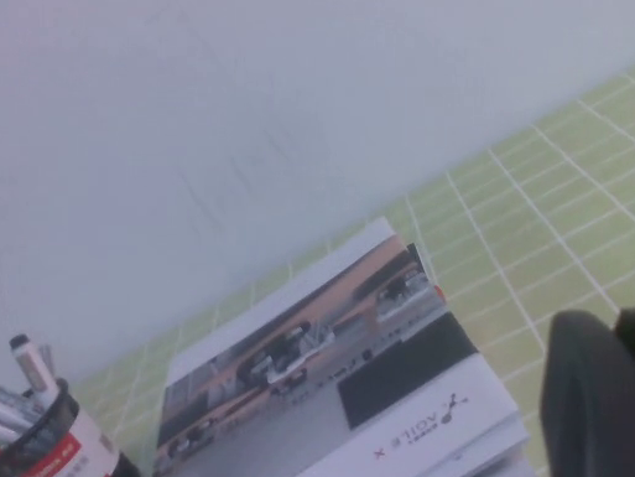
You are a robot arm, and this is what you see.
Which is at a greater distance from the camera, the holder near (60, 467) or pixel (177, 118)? pixel (177, 118)
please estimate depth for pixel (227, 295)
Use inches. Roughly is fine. approximately 33 inches
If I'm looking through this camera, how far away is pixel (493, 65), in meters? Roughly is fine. approximately 0.74 meters
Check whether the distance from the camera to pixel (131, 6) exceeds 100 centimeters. no
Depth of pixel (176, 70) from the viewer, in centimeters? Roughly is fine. approximately 73 centimeters
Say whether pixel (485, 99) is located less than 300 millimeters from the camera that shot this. no
